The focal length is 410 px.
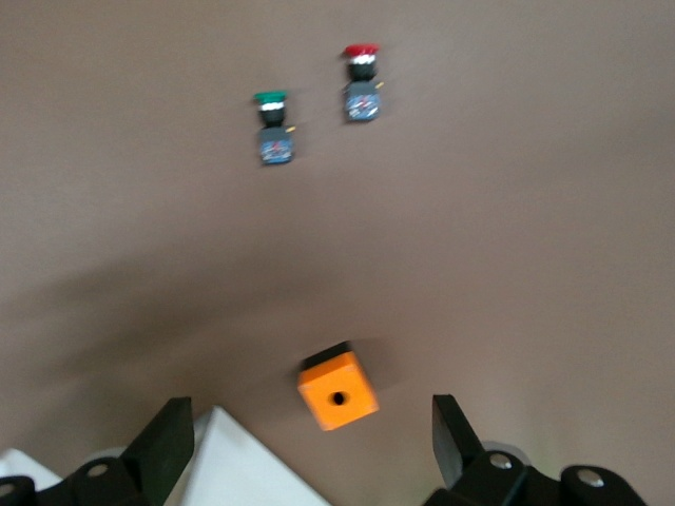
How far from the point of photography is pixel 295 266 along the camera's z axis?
53.3 centimetres

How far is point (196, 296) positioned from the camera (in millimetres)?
538

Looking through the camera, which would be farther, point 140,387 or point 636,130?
point 140,387

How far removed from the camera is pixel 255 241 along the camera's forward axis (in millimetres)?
521

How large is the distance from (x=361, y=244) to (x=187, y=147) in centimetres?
24.3

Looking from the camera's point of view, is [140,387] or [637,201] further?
[140,387]

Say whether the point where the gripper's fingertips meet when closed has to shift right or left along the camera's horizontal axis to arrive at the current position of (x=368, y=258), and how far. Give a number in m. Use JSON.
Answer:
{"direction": "right", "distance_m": 0.048}

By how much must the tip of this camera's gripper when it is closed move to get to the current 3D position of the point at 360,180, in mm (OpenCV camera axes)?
(36, -151, 342)

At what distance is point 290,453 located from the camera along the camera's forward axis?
617 millimetres

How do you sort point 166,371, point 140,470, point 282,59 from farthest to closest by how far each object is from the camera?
1. point 166,371
2. point 282,59
3. point 140,470

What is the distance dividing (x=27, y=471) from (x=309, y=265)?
1.111 ft

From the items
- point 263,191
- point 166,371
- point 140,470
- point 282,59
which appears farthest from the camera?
point 166,371

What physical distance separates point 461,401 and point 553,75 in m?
0.456

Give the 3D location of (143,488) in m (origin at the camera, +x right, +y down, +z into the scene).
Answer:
(-0.043, 0.051, 0.089)

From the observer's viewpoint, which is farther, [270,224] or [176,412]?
[270,224]

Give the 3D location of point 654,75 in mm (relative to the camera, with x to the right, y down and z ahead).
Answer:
(378, -216, 487)

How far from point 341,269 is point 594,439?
1.625 feet

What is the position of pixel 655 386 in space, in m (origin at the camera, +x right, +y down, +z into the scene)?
(0.480, 0.200, 0.615)

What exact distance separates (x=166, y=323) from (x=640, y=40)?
683 mm

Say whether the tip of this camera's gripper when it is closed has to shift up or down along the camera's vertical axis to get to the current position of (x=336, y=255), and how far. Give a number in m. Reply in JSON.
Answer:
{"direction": "up", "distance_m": 0.058}

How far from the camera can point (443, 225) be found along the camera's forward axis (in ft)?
1.728

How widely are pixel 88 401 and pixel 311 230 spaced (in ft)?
1.325

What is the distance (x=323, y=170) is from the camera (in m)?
0.500

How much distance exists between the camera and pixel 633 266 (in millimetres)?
556

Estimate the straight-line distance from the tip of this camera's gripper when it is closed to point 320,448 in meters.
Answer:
0.511

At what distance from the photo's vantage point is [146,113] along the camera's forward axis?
1.546ft

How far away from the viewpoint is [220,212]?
50.8cm
